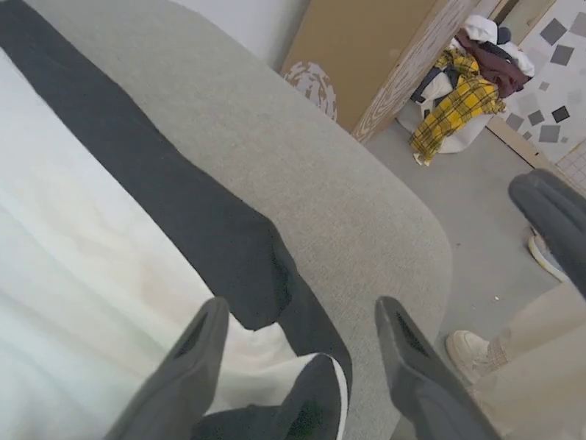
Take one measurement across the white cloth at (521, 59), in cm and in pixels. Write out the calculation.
Physical size ~ 13.4 cm
Edge pixels: (505, 42), (534, 74)
Size in the image = sqrt((534 - 505)**2 + (74 - 42)**2) = 43 px
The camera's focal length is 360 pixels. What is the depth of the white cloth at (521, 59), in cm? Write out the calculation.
Distance = focal length * physical size / size in the image = 360 * 13.4 / 43 = 112.2 cm
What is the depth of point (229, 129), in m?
0.301
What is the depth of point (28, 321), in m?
0.152
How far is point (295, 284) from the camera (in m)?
0.236
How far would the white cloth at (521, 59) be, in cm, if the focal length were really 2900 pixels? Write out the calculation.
Distance = focal length * physical size / size in the image = 2900 * 13.4 / 43 = 903.7 cm
